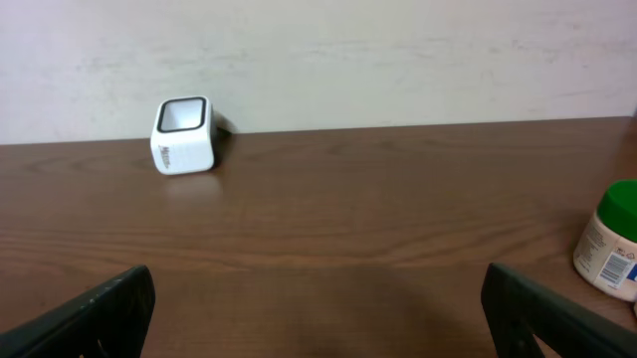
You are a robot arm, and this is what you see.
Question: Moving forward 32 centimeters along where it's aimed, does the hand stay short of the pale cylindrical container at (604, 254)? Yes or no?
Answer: no

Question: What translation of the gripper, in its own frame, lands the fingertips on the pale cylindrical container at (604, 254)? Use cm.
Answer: right 23.7 centimeters / down 9.5 centimeters / forward 14.3 centimeters

